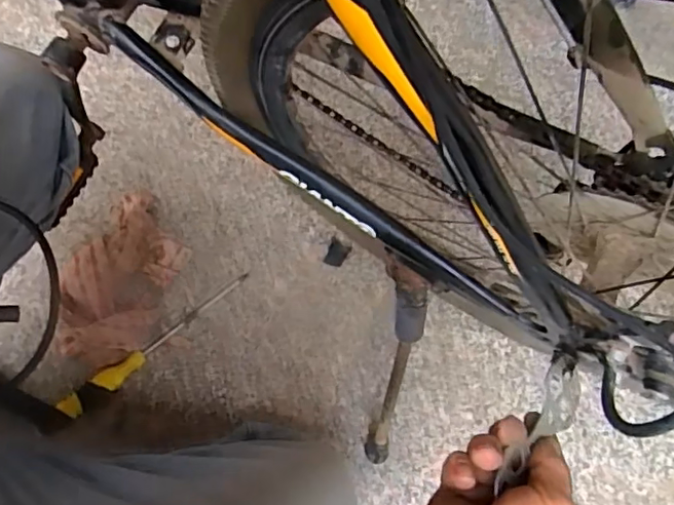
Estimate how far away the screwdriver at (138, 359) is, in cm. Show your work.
Edge pixels: (56, 408), (248, 276)
Physical size across the view ≈ 26.2 cm
Size in the image = √((248 − 56)² + (408 − 276)²) = 233 px
Focal length ≈ 590 px
Depth = focal length × physical size / size in the image = 590 × 26.2 / 233 = 66.3 cm
